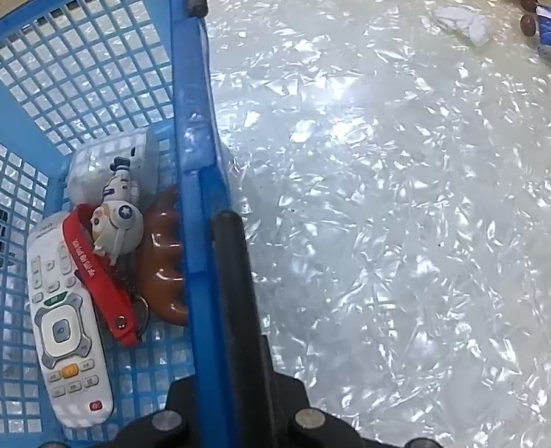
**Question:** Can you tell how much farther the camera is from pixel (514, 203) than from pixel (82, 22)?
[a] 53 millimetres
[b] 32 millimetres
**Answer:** b

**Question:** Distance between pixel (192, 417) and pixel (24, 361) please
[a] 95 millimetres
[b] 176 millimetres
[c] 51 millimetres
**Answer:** b

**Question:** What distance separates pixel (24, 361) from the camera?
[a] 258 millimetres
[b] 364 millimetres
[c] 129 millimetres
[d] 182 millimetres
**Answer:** d

